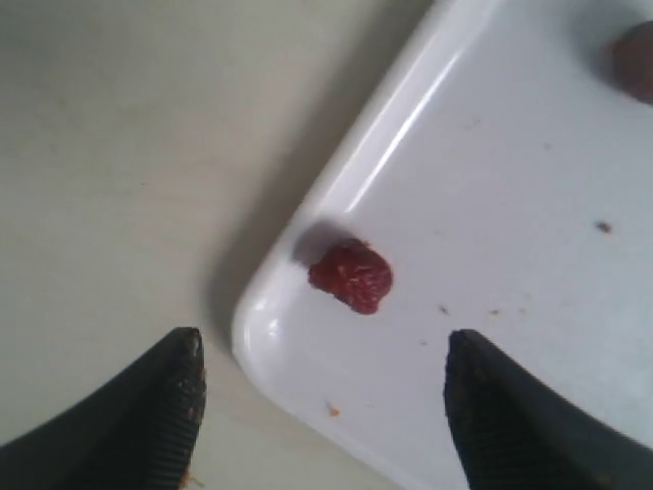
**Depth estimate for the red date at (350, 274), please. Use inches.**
6.8 in

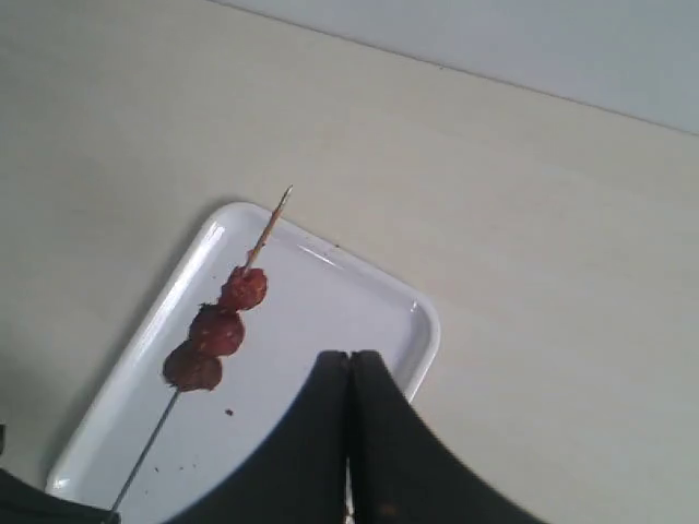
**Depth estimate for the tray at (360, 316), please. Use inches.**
14.5 in

